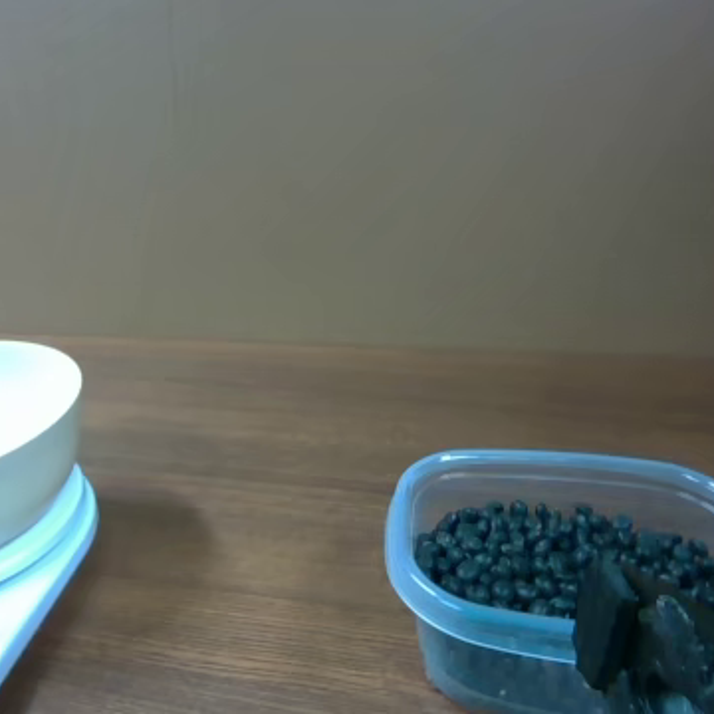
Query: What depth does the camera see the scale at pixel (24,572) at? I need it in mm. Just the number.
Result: 333
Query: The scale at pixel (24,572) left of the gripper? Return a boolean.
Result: True
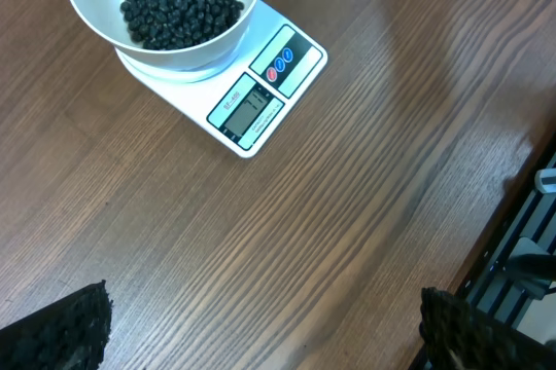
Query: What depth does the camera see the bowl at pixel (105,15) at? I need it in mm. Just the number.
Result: 307
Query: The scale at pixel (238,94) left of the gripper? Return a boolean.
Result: True
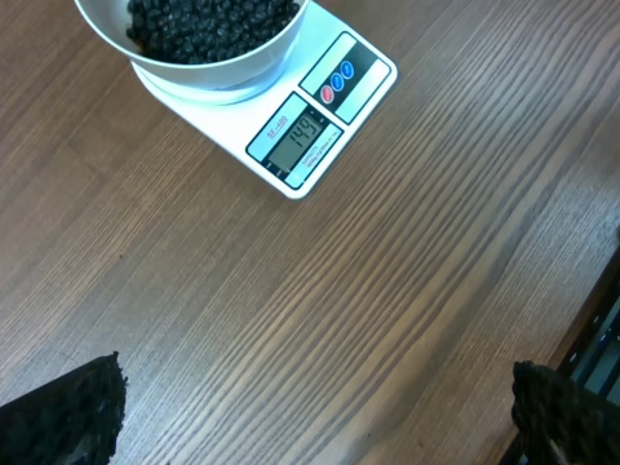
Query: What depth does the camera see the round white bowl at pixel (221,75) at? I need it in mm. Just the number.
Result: 280
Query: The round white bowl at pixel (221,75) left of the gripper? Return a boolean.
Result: True
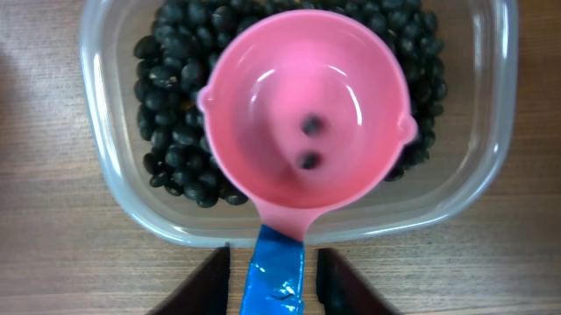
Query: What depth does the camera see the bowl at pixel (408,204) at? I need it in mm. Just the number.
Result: 117
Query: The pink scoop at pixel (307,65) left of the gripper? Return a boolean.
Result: False
